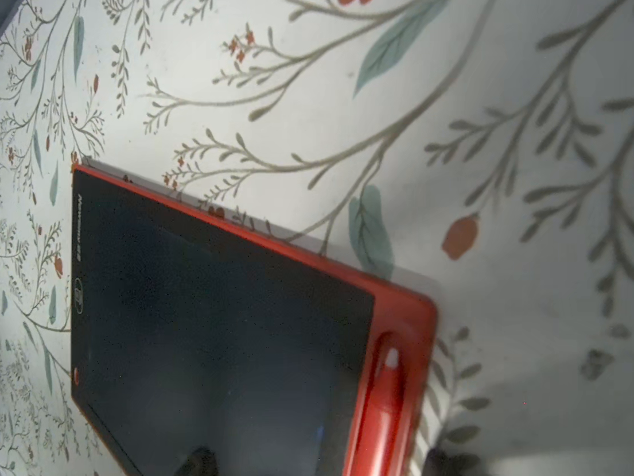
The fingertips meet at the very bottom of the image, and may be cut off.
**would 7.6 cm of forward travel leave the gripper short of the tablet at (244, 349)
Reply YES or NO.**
NO

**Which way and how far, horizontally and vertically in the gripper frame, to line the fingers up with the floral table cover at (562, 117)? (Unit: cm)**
4.3 to the right; 7.7 up

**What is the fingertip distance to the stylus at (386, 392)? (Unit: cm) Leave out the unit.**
2.4

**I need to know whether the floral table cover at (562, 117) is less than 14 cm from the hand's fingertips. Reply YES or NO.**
YES

